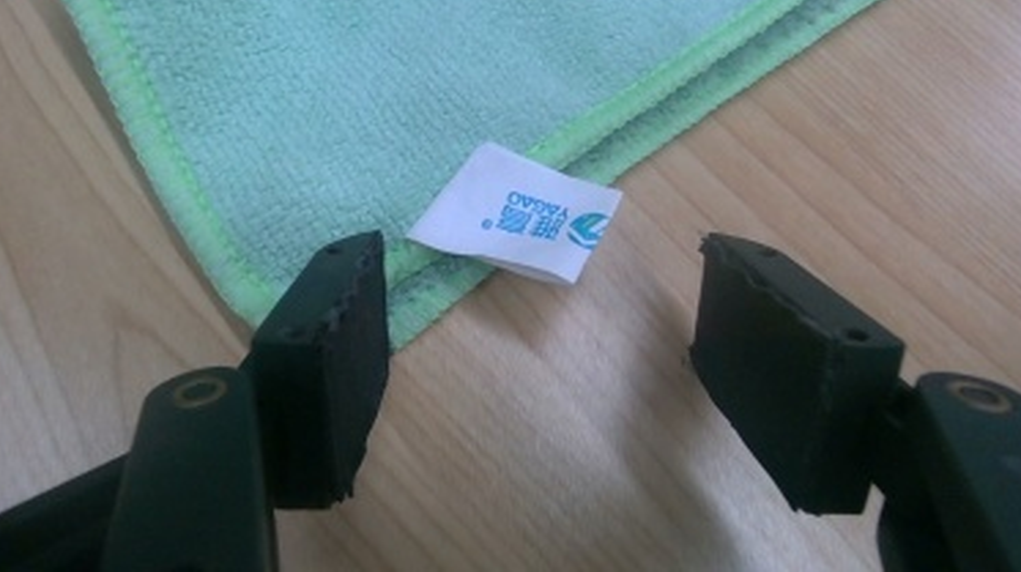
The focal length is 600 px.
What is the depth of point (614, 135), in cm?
12.6
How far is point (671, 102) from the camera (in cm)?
13.0
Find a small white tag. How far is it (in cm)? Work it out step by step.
Position in the image: (515, 214)
Edges: (444, 188), (595, 246)
Size in pixels = sqrt((595 - 444)**2 + (246 - 188)**2) = 162 px
True size ~ 2.8 cm
Depth = focal length * true size / size in pixels = 600 * 2.8 / 162 = 10.4 cm
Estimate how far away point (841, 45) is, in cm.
14.2
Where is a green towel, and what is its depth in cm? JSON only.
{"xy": [338, 45], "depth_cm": 13.2}
